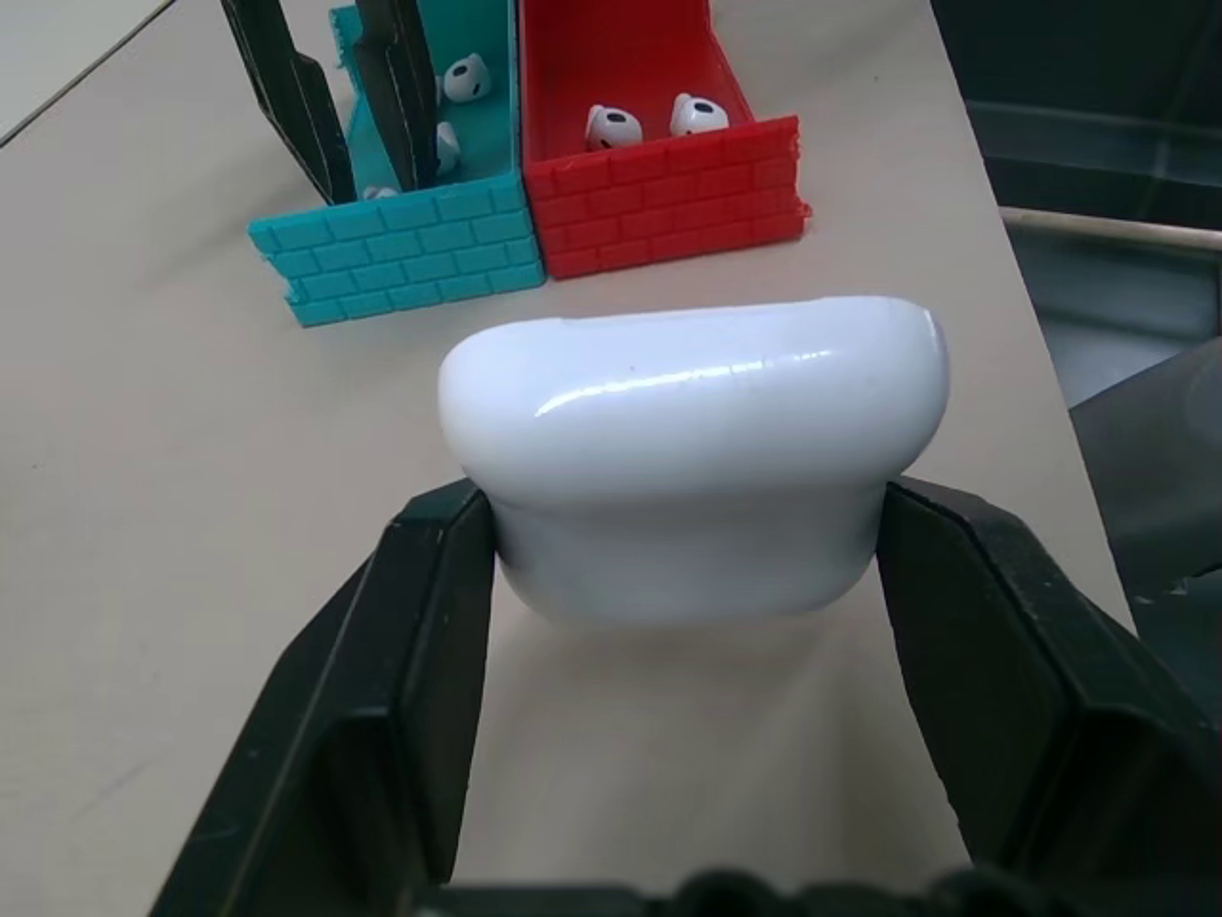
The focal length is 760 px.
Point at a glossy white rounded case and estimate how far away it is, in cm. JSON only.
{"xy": [680, 467], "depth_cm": 7.7}
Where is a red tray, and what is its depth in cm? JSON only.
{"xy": [663, 199], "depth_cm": 18.9}
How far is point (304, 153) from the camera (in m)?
0.195
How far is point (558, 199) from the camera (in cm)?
18.7
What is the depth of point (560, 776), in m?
0.115
